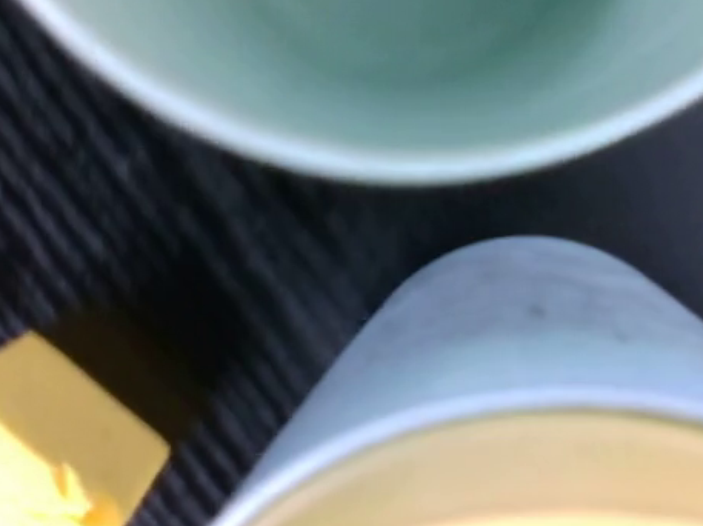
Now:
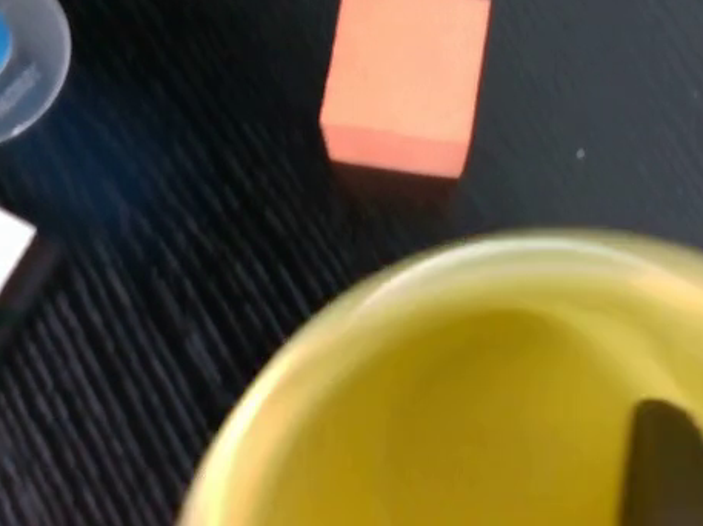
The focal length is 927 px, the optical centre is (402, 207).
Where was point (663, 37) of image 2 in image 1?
out of view
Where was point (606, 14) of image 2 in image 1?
out of view
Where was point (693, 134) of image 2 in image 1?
out of view
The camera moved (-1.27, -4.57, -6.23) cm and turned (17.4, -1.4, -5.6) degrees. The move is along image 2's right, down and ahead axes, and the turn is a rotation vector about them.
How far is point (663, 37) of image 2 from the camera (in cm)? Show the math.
Same point in image 1: out of view, so can't triangulate
Depth: about 27.6 cm
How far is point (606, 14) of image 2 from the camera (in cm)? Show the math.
Same point in image 1: out of view, so can't triangulate
Depth: about 27.8 cm
